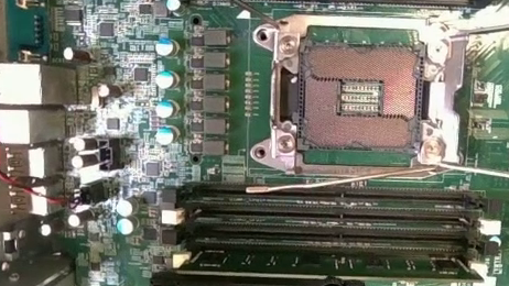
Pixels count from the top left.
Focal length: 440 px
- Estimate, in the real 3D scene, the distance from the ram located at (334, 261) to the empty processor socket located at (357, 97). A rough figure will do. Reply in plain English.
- Roughly 8 cm in a straight line.
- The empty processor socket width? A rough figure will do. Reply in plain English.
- The empty processor socket: about 6 cm.
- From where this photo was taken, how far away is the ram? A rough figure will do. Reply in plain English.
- Estimated at 21 cm.
